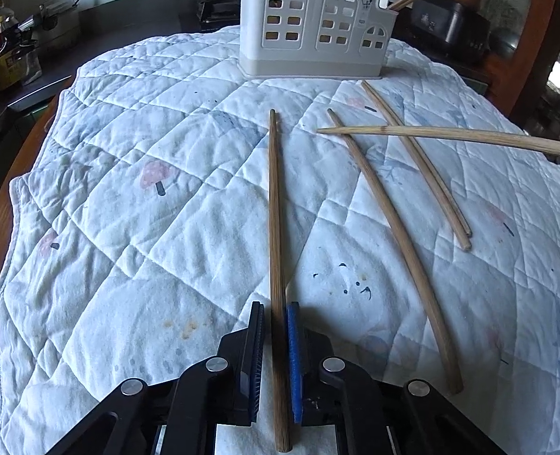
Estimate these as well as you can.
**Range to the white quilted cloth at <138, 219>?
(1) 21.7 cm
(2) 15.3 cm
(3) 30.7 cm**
(2)

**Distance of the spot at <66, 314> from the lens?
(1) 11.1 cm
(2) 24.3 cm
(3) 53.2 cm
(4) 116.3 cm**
(1)

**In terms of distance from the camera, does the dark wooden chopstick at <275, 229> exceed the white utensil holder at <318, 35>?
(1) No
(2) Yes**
(1)

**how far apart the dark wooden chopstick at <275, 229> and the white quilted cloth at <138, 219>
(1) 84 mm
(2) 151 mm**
(1)

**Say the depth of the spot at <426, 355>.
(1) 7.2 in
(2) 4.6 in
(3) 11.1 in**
(2)

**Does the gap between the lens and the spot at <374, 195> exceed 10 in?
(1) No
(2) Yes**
(1)

